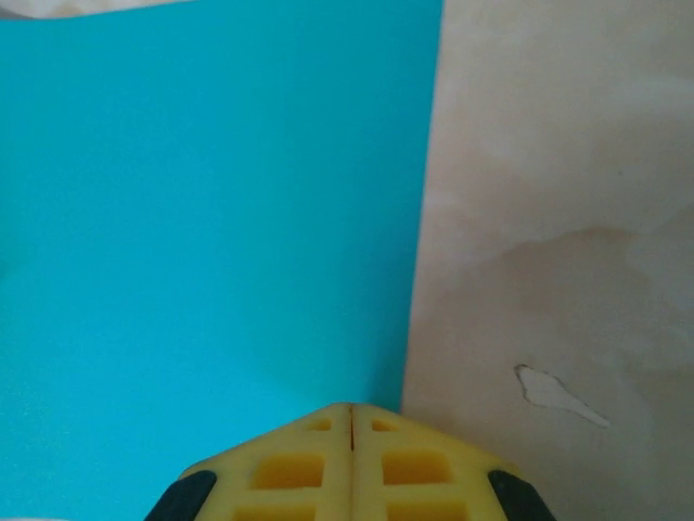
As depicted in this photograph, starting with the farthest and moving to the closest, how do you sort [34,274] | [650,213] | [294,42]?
[34,274], [294,42], [650,213]

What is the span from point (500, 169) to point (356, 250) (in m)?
0.033

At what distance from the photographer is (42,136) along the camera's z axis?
0.136 meters

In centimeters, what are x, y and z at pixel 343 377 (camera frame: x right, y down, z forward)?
(-0.1, 2.6, 10.0)

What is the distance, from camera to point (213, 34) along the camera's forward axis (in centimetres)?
9.7

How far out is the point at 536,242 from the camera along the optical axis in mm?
72

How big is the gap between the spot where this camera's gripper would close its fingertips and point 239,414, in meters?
0.040

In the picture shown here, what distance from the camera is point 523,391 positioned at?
7.9 cm

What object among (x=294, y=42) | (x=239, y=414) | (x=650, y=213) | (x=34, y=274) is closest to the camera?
(x=650, y=213)

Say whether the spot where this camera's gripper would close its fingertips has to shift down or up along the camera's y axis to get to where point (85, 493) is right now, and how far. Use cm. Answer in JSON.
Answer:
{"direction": "down", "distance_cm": 4.8}

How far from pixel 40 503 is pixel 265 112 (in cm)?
17.7

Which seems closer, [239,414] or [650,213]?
[650,213]

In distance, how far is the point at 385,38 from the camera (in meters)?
0.077

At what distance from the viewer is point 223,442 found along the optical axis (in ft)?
0.413

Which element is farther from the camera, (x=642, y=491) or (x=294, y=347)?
(x=294, y=347)

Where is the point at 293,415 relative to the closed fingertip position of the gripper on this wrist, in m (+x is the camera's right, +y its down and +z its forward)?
(-0.014, 0.003, 0.016)

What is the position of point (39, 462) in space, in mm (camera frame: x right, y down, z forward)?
(-118, 75, 161)

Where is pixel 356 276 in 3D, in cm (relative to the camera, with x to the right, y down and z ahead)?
(0.2, 0.2, 9.2)

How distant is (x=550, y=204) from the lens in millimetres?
69

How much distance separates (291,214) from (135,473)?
0.111 metres

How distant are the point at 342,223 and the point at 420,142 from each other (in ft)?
0.077

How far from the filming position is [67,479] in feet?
0.513

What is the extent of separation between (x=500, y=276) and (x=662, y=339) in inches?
1.01

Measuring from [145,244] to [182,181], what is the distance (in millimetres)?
25

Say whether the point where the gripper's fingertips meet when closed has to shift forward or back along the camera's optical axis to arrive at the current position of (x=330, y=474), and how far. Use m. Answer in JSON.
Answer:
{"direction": "back", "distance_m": 0.030}

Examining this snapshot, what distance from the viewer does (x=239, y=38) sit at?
94 mm

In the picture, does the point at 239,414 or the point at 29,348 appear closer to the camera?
the point at 239,414
